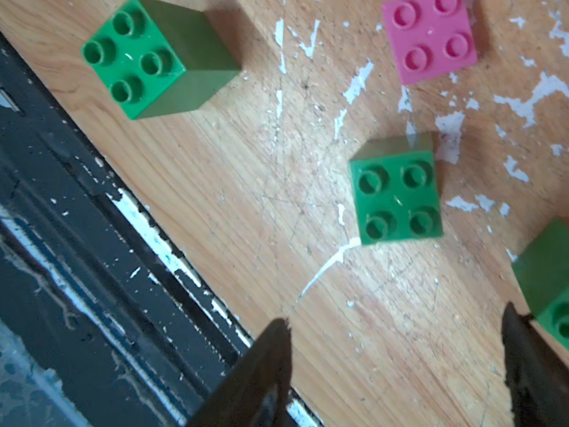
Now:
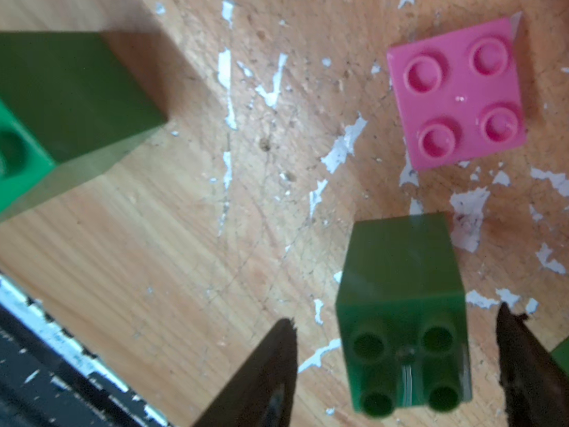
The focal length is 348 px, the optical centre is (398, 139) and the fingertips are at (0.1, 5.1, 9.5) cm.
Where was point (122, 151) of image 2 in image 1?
[212, 91]
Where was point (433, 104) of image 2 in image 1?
[411, 35]
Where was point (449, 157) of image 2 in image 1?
[424, 70]
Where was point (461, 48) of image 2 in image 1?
out of view
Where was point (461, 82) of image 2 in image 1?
[429, 19]
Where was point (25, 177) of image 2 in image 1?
[171, 75]
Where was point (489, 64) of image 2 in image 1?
[446, 5]
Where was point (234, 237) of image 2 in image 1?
[282, 155]
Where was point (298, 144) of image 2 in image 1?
[327, 83]
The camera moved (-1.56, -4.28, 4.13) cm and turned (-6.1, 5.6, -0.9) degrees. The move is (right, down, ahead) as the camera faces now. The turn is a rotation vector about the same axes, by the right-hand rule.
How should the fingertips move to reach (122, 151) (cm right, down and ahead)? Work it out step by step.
Same point in image 1: (212, 91)
Lens distortion: small
Without the rotation = (212, 91) rotated by (6.1, -5.6, 0.9) degrees = (162, 45)
Shift in y = 45 − 151 = -106 px
Pixels from centre = 45 − 139 = -94 px
Depth = (focal length × move down − pixels from centre × move ahead) / shift = (348 × (-4.28) − (-94) × 4.13) / (-106) = (-1489.44 − (-388.22)) / (-106) = -1101.22 / (-106) = 10.4 cm
Right of the camera = (x − centre x) × depth / focal length = (122 − 398) × 10.4 / 348 = -8.2 cm
Down from the camera = (y − centre y) × depth / focal length = (151 − 139) × 10.4 / 348 = 0.4 cm
From the fingertips = (right, down, depth) − fingertips = (-8.2, 0.4, 10.4) − (0.1, 5.1, 9.5) = (-8.3, -4.7, 0.9) cm
If I closed now, would that point be between the fingertips? no
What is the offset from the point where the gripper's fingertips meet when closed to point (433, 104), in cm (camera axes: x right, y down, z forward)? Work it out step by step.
Same point in image 1: (411, 35)
Lens distortion: small, but non-square pixels can throw off triangulation
Depth ≈ 8.9 cm
Right of the camera = (x − centre x) × depth / focal length = (433 − 398) × 8.9 / 348 = 0.9 cm
Down from the camera = (y − centre y) × depth / focal length = (104 − 139) × 8.9 / 348 = -0.9 cm
From the fingertips = (right, down, depth) − fingertips = (0.9, -0.9, 8.9) − (0.1, 5.1, 9.5) = (0.8, -6.0, -0.6) cm
If I closed now, would that point be between the fingertips? no
